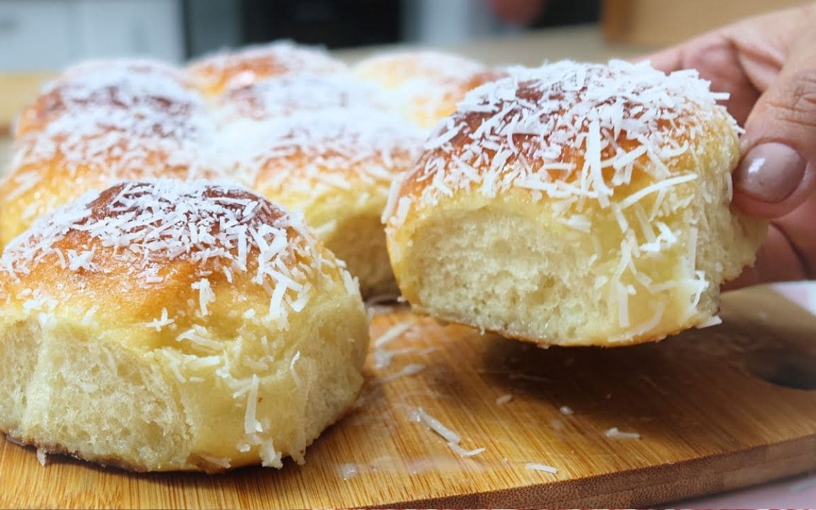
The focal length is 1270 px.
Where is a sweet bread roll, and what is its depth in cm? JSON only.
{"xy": [576, 208], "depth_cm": 25.9}
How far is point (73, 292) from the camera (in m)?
0.254
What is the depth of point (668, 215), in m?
0.258
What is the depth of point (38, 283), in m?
0.258
